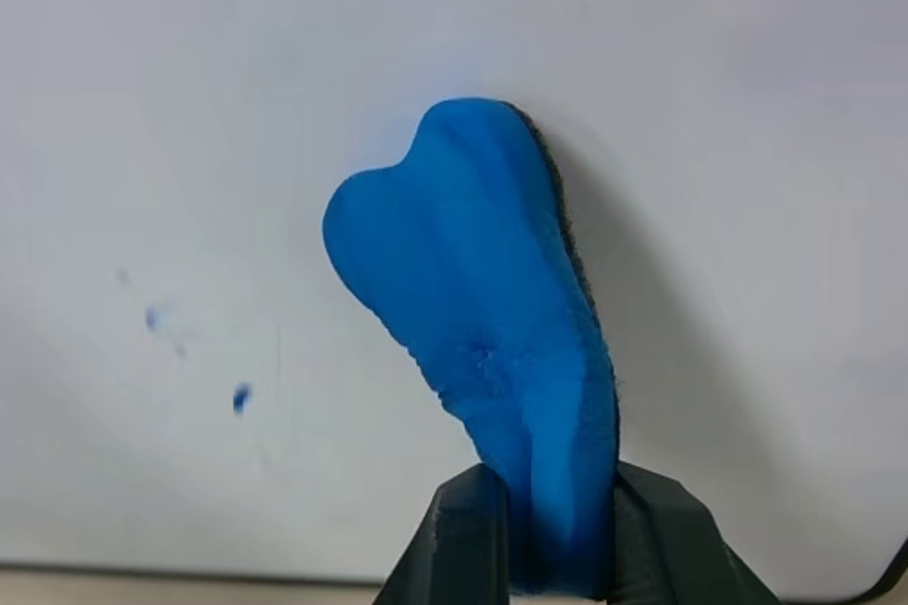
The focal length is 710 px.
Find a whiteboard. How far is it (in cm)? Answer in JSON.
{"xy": [765, 194], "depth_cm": 9.8}
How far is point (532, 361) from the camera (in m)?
0.093
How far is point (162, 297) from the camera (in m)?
0.117
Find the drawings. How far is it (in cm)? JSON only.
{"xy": [239, 401], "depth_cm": 13.5}
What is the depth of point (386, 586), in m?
0.072
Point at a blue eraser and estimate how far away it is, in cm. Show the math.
Location: (487, 363)
Edges: (407, 151), (611, 514)
Size in pixels = √((611 - 407)² + (514 - 151)²) = 416 px
Actual size ≈ 5.5 cm
Depth = focal length × actual size / size in pixels = 710 × 5.5 / 416 = 9.4 cm
